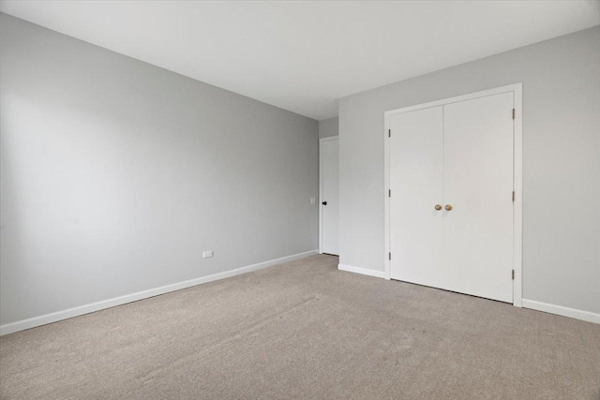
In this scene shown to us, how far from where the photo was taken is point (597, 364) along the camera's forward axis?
71.7 inches

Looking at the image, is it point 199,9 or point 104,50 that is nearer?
point 199,9

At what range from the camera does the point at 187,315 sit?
2641 millimetres

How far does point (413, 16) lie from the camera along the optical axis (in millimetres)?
2281

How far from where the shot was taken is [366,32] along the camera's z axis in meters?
2.50

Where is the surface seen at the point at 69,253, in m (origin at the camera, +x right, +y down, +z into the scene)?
(-2.14, 0.50, 2.58)

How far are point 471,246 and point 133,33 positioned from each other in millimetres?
4022

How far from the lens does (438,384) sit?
5.40 feet

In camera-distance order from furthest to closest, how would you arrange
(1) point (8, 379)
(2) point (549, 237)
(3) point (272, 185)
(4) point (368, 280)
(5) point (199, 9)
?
(3) point (272, 185)
(4) point (368, 280)
(2) point (549, 237)
(5) point (199, 9)
(1) point (8, 379)

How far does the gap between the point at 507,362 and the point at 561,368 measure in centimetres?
30

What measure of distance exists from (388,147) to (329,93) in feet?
3.85

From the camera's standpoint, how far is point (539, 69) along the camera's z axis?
8.79ft

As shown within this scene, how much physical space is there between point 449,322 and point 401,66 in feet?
8.90

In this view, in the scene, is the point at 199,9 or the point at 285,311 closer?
the point at 199,9

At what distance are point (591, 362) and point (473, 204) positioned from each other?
62.4 inches

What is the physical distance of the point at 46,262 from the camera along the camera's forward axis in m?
2.46

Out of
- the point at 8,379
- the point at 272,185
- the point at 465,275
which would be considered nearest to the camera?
the point at 8,379

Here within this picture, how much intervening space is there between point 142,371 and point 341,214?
3082 mm

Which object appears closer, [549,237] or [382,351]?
[382,351]

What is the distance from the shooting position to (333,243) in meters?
5.30

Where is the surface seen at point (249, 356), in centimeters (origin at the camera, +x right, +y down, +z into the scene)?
(-35, 110, 195)

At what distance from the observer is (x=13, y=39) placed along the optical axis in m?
2.30

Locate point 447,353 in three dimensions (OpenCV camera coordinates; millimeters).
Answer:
(1046, 1089, 1961)
